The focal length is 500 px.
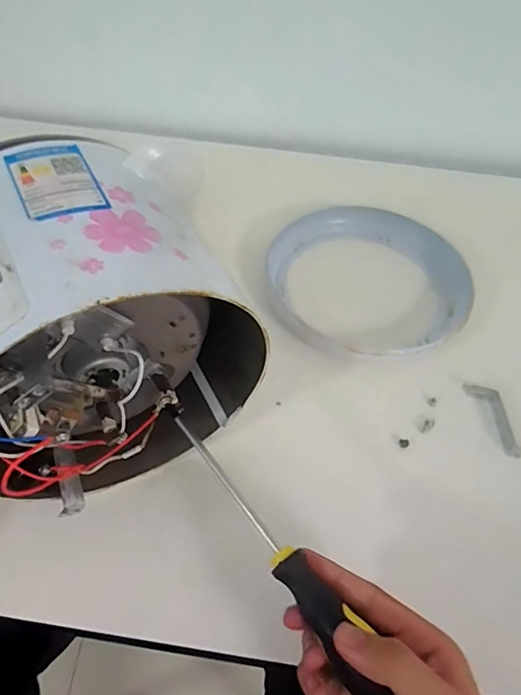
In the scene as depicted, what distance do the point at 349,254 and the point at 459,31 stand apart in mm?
447

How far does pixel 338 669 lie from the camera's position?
268mm

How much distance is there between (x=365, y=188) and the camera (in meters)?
0.63

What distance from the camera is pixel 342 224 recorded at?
1.835ft

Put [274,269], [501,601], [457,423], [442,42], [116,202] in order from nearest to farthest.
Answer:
1. [116,202]
2. [501,601]
3. [457,423]
4. [274,269]
5. [442,42]

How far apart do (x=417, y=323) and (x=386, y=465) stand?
0.17 meters

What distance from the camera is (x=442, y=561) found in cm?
39.0

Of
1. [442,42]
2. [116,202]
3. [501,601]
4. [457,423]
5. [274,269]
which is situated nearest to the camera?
[116,202]

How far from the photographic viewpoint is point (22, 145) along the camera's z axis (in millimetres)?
294

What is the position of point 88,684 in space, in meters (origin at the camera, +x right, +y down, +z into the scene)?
(-0.313, 0.616, 0.873)

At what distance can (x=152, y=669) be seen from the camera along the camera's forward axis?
0.90 metres

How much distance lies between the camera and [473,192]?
61.4 centimetres

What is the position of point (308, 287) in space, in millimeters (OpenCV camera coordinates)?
(52, -65, 545)

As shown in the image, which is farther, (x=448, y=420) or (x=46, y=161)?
(x=448, y=420)

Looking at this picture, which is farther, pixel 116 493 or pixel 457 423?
pixel 457 423

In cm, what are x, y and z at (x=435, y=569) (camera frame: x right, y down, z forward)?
(13.4, 17.1, 38.5)

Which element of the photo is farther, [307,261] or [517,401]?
[307,261]

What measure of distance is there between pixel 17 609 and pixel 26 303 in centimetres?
24.2

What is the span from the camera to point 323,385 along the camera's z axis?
46.0 centimetres

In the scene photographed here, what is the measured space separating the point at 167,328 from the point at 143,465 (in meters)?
0.13

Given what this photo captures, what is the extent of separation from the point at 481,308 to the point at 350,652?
0.36 metres

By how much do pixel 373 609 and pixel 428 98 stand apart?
2.544 feet

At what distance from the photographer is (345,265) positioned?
1.819 feet
